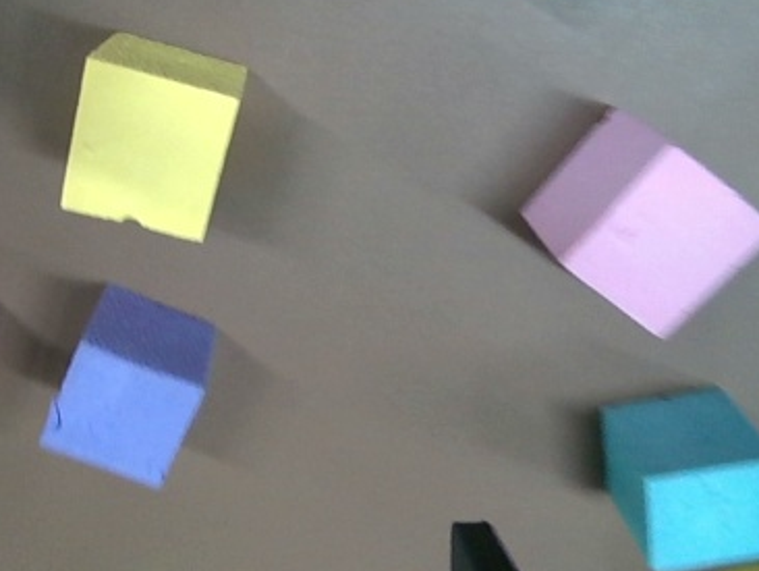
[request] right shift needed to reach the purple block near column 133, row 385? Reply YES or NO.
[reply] NO
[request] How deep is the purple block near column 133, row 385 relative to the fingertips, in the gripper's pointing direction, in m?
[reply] Around 0.190m
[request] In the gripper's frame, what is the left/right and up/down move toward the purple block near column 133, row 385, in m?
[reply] 0.048m to the left, 0.025m down
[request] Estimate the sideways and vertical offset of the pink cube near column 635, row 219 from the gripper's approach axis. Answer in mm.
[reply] 156mm to the right, 51mm up
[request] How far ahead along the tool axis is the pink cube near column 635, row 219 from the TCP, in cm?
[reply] Around 15.7cm
